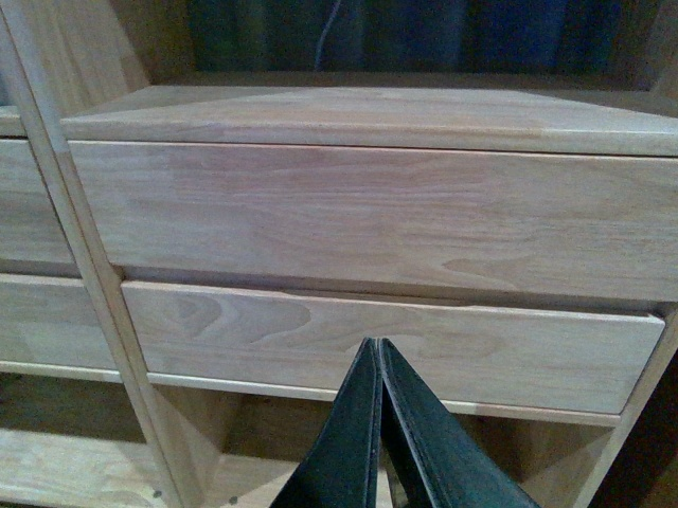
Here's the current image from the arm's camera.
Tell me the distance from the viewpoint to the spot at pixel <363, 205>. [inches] Roughly 14 inches.
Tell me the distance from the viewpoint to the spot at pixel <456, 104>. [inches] Roughly 15 inches.
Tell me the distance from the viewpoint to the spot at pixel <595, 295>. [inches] Roughly 15 inches.
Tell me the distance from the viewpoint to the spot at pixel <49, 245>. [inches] Roughly 17 inches.
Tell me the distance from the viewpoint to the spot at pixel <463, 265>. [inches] Roughly 15 inches.
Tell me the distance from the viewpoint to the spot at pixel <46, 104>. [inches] Roughly 14 inches.
